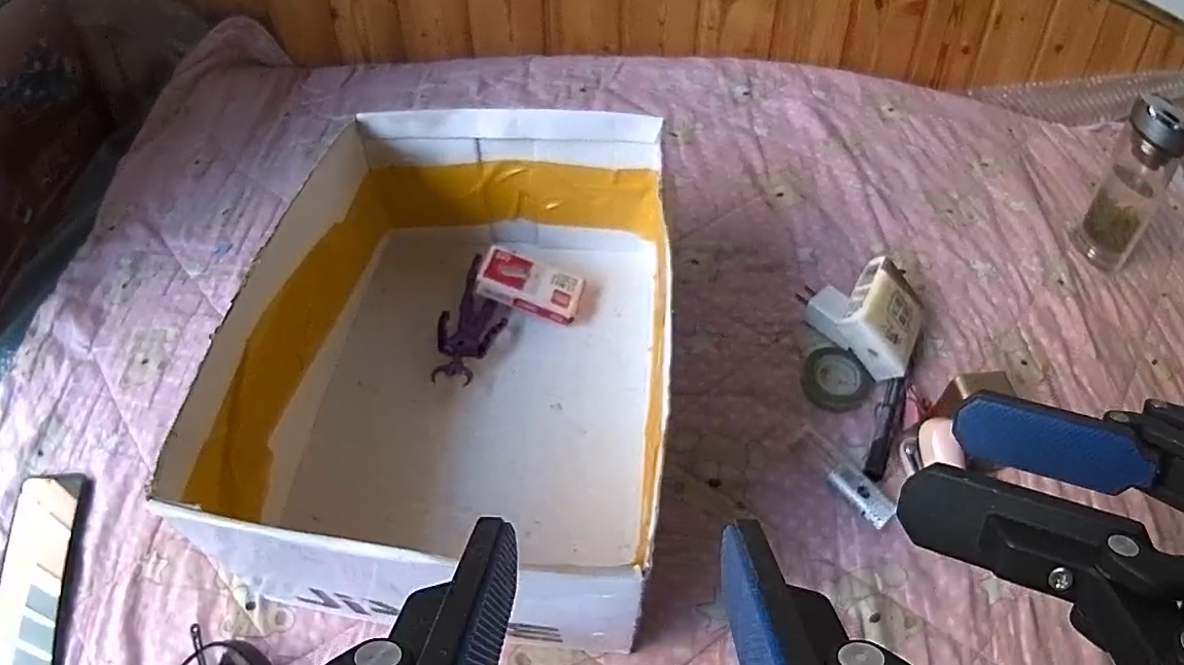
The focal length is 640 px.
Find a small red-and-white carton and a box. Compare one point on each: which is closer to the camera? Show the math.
Small red-and-white carton: at (544, 290), depth: about 42.9 cm
Box: at (320, 458), depth: about 37.1 cm
Compare the depths: 37.1 < 42.9
Answer: box
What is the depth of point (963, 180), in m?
0.567
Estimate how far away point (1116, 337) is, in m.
0.445
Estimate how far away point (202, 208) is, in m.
0.533
